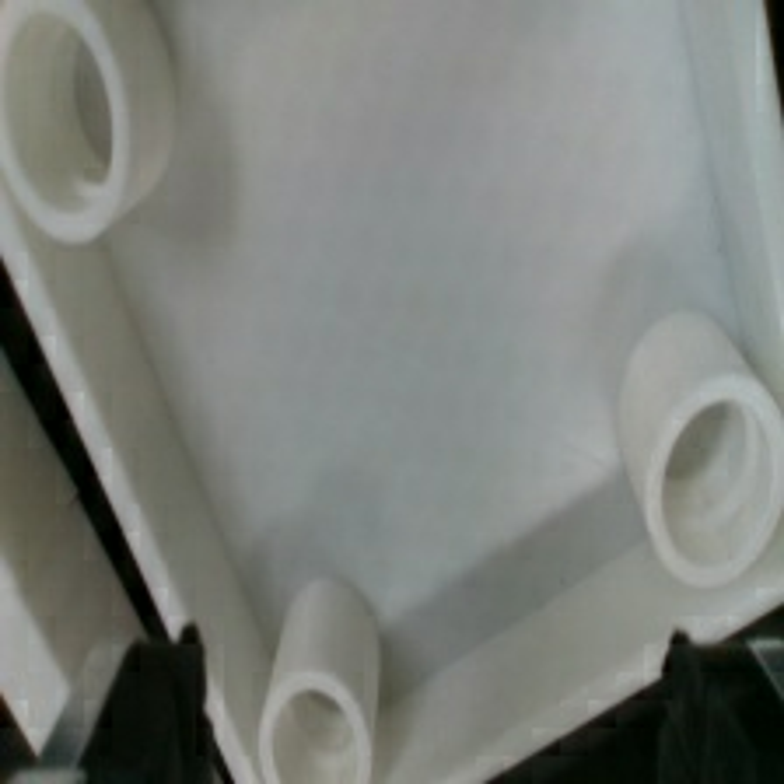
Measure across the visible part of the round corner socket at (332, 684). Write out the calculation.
True span ≈ 3.3 cm
Opposite edges: (270, 680), (375, 688)
Apparent span = √((375 - 270)² + (688 - 680)²) = 105 px
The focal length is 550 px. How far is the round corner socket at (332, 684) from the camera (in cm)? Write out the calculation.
Distance from the camera = focal length × true span / apparent span = 550 × 3.3 / 105 = 17.3 cm
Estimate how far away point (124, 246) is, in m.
0.161
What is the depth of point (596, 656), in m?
0.166
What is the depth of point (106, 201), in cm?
13.5
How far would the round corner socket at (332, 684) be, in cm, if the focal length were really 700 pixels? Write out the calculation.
Distance from the camera = focal length × true span / apparent span = 700 × 3.3 / 105 = 22.0 cm
